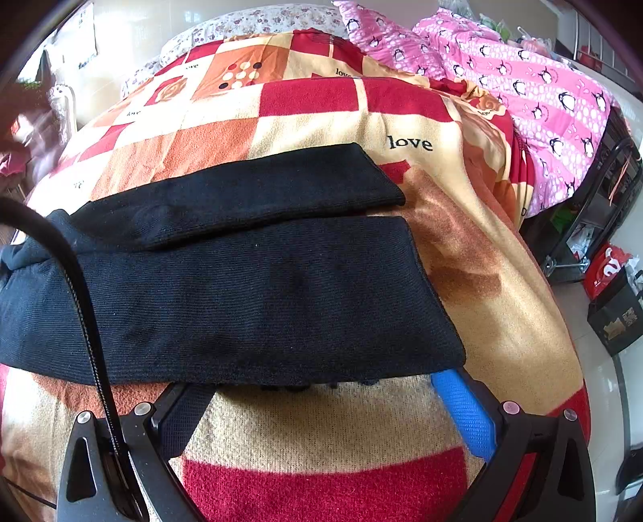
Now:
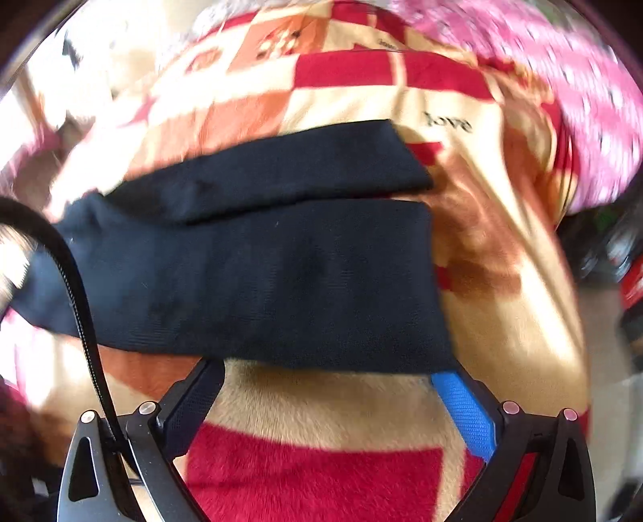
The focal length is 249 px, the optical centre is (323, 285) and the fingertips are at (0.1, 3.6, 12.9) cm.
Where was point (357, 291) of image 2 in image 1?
[352, 302]
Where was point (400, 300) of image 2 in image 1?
[397, 305]
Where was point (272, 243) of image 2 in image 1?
[253, 262]
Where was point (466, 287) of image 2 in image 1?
[449, 290]
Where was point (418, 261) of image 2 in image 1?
[407, 269]
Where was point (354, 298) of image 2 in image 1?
[351, 309]
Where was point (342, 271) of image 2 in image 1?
[330, 284]
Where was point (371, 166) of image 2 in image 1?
[344, 185]
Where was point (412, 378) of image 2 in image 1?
[416, 382]
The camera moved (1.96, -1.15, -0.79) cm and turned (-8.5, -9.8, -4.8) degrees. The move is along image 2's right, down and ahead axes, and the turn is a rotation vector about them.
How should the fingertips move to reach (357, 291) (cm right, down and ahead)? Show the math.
Same point in image 1: (352, 302)
Lens distortion: small
Corrected for the turn = (352, 302) rotated by (8.5, 9.8, 4.8) degrees = (396, 269)
Parallax in x = 396 − 357 = 39 px
Pixels from centre = 396 − 323 = 73 px
Depth = (focal length × move right − pixels from centre × move ahead) / parallax = (249 × 1.96 − 73 × (-0.79)) / 39 = (488.04 − (-57.67)) / 39 = 545.71 / 39 = 14.0 cm
Right of the camera = (x − centre x) × depth / focal length = (357 − 323) × 14.0 / 249 = 1.9 cm
Down from the camera = (y − centre y) × depth / focal length = (291 − 285) × 14.0 / 249 = 0.3 cm
Offset = (right, down, depth) − fingertips = (1.9, 0.3, 14.0) − (0.1, 3.6, 12.9) = (1.8, -3.3, 1.1) cm
Would the fingertips close on that exact spot? no
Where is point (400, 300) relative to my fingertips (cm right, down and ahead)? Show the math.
Same point in image 1: (397, 305)
Lens distortion: small
Corrected for the turn = (397, 305) rotated by (8.5, 9.8, 4.8) degrees = (446, 276)
Parallax in x = 446 − 400 = 46 px
Pixels from centre = 446 − 323 = 123 px
Depth = (focal length × move right − pixels from centre × move ahead) / parallax = (249 × 1.96 − 123 × (-0.79)) / 46 = (488.04 − (-97.17)) / 46 = 585.21 / 46 = 12.7 cm
Right of the camera ≈ 4.1 cm
Down from the camera ≈ 0.8 cm
Offset = (right, down, depth) − fingertips = (4.1, 0.8, 12.7) − (0.1, 3.6, 12.9) = (4.0, -2.8, -0.2) cm
Would the fingertips close on that exact spot? no
